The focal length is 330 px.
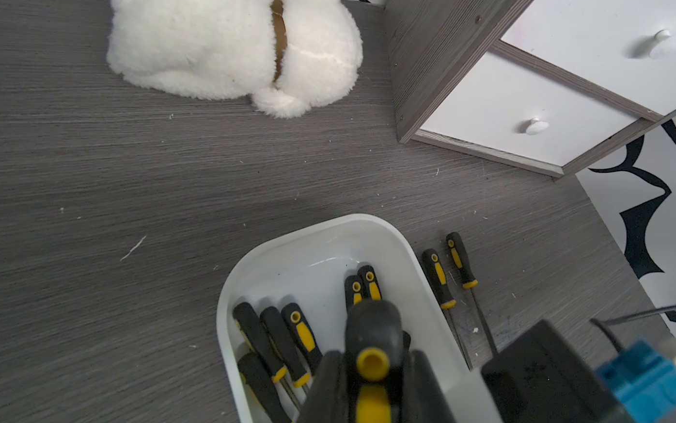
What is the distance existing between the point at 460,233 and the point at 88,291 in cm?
37.1

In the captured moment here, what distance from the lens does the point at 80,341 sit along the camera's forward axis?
244mm

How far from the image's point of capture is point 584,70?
322 millimetres

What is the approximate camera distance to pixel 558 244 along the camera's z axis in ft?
1.56

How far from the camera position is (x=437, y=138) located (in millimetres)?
432

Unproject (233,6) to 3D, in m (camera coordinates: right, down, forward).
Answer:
(-0.083, -0.156, 0.261)

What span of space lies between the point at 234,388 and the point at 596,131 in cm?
53.2

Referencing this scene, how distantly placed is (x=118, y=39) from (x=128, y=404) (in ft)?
0.79

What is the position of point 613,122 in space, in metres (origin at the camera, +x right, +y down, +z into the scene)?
(0.386, -0.116, 0.412)

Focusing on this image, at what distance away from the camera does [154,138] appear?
0.32m

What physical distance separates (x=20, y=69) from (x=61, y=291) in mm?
187

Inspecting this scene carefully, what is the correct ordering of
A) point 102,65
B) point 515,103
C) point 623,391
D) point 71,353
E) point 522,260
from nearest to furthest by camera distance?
point 623,391 → point 71,353 → point 102,65 → point 515,103 → point 522,260

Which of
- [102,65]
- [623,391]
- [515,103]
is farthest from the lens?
[515,103]

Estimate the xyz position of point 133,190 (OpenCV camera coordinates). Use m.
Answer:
(-0.170, -0.018, 0.291)

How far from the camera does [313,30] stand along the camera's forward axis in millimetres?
311

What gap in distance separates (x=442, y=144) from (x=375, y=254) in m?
0.21

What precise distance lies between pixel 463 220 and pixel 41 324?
1.339 ft

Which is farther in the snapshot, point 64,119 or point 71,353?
point 64,119

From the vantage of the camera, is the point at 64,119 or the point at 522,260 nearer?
the point at 64,119

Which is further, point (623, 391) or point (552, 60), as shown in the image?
point (552, 60)

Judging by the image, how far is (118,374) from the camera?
244 mm

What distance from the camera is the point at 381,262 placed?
0.31 meters

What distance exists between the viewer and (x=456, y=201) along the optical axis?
42.9cm
